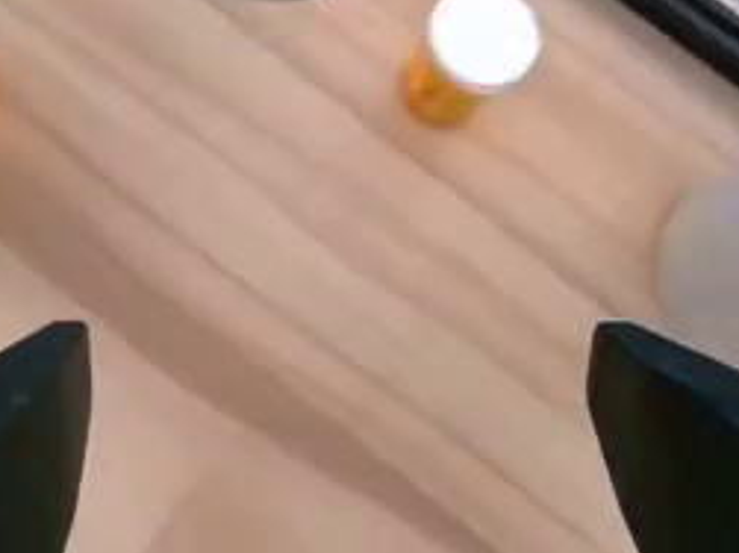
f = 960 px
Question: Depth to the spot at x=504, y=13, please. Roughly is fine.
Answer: 39 cm

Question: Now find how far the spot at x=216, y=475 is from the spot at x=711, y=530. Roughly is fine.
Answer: 33 cm

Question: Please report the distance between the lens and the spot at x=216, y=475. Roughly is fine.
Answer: 40 cm

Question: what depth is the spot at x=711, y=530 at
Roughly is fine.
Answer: 9 cm

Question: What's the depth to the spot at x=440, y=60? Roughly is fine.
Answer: 38 cm

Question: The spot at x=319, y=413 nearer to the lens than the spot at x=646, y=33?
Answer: yes

